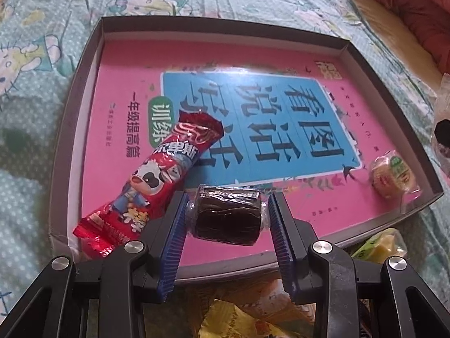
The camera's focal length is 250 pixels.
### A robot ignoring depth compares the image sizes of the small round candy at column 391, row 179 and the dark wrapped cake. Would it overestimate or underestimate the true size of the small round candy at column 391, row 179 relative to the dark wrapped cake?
Underestimate.

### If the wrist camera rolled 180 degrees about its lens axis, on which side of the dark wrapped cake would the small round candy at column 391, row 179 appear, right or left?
Left.

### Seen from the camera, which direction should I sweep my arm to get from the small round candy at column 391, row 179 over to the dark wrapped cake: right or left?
Left.

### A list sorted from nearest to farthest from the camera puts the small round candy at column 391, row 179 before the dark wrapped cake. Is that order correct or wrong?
Wrong.

